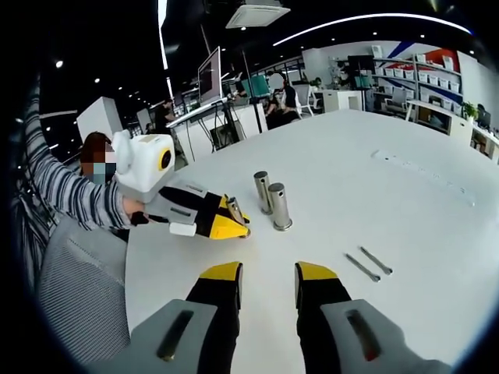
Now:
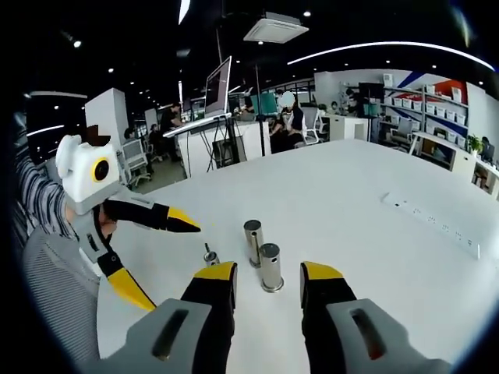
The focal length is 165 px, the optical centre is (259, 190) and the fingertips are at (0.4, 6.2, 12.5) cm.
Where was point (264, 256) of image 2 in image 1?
[272, 192]
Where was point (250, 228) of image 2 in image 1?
[259, 176]
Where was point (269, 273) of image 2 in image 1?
[278, 209]
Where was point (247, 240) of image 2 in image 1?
[258, 192]
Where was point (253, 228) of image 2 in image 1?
[261, 176]
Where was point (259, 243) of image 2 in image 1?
[267, 187]
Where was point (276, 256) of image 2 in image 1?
[282, 190]
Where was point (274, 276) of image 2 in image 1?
[282, 212]
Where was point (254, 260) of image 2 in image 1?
[265, 209]
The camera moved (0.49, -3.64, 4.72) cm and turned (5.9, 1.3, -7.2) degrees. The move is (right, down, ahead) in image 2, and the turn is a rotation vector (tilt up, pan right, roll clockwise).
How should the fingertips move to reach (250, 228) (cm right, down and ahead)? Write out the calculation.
Same point in image 1: (259, 176)
Lens distortion: small
Corrected for the turn = (259, 176) rotated by (-5.9, -1.3, 7.2) degrees = (256, 193)
Shift in y = 193 - 228 = -35 px
Pixels from centre = 193 - 190 = 3 px
Depth = (focal length * move down - pixels from centre * move ahead) / shift = (165 * (-3.64) - 3 * 4.72) / (-35) = (-600.6 - 14.16) / (-35) = -614.76 / (-35) = 17.6 cm
Right of the camera = (x - centre x) * depth / focal length = (250 - 259) * 17.6 / 165 = -1.0 cm
Down from the camera = (y - centre y) * depth / focal length = (228 - 190) * 17.6 / 165 = 4.1 cm
From the fingertips = (right, down, depth) - fingertips = (-1.0, 4.1, 17.6) - (0.4, 6.2, 12.5) = (-1.4, -2.1, 5.1) cm
Would the fingertips close on that exact spot? no
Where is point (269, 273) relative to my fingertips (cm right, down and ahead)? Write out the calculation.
Same point in image 1: (278, 209)
Lens distortion: too large to triangulate
Depth ≈ 15.0 cm
Right of the camera ≈ 1.0 cm
Down from the camera ≈ 8.2 cm
From the fingertips = (right, down, depth) - fingertips = (1.0, 8.2, 15.0) - (0.4, 6.2, 12.5) = (0.6, 2.0, 2.5) cm
Would the fingertips close on that exact spot? no
